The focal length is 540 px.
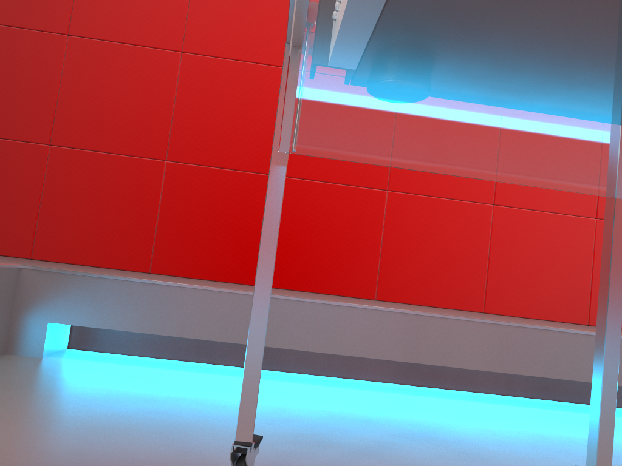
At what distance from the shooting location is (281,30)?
2.47 m

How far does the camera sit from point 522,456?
111 centimetres

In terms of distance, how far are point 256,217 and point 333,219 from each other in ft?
1.14

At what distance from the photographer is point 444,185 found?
2475mm

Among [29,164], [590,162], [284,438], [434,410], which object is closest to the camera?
[590,162]

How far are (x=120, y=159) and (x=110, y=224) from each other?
0.95 ft

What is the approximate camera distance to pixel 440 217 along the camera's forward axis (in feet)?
8.08

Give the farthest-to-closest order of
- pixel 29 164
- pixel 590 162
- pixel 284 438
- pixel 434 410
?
1. pixel 29 164
2. pixel 434 410
3. pixel 284 438
4. pixel 590 162

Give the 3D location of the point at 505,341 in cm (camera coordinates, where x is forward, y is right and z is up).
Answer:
(163, 59, -33)

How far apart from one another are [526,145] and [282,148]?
30 centimetres

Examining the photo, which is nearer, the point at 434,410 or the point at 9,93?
the point at 434,410

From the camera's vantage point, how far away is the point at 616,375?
31.4 inches

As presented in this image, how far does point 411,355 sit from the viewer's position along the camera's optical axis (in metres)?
1.60

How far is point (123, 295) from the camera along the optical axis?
154 centimetres

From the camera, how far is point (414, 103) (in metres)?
0.48

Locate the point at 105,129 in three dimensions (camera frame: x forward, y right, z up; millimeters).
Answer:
(2363, -902, 454)

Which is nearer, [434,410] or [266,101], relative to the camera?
[434,410]

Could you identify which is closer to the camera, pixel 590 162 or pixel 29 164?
pixel 590 162

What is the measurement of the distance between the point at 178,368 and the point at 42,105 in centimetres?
145

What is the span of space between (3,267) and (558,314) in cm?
223

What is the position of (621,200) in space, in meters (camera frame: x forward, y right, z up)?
(0.82, 0.47, 0.05)

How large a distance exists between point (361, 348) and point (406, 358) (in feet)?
0.45

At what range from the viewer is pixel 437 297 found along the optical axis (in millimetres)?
2434
